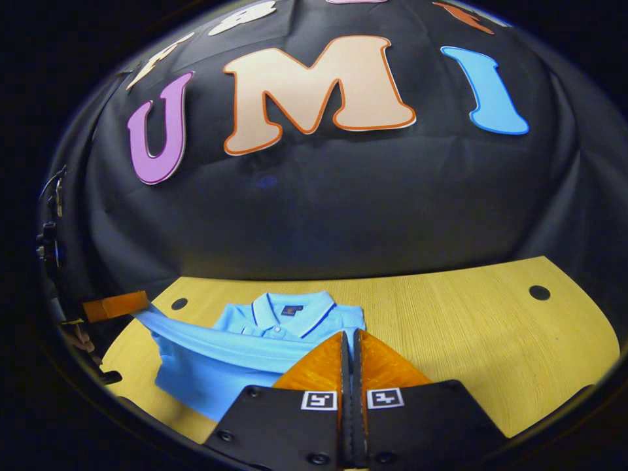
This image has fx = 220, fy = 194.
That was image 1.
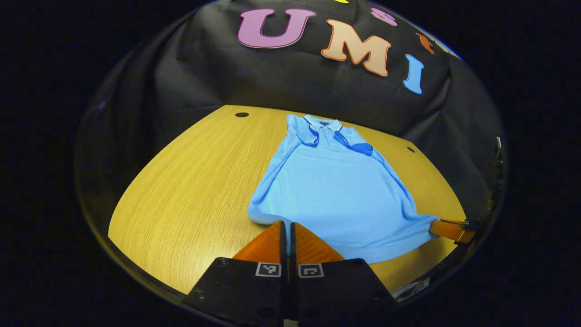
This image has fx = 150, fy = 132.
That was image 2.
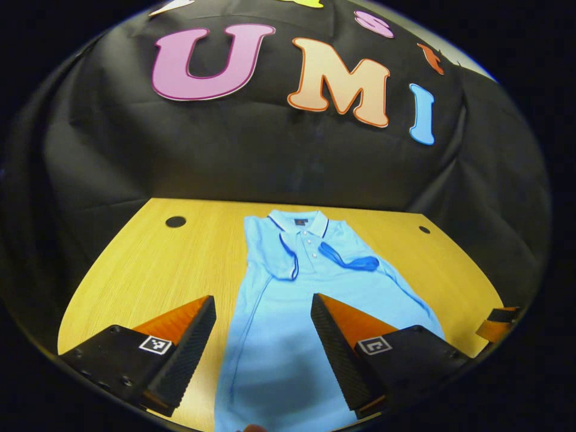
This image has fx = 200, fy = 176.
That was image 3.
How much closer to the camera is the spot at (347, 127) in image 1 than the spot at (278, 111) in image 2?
26.1 cm
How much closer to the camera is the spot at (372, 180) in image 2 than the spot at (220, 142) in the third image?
14.0 cm
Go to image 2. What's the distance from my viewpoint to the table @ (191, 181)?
22.5 cm
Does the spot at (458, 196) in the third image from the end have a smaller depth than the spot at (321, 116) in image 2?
yes
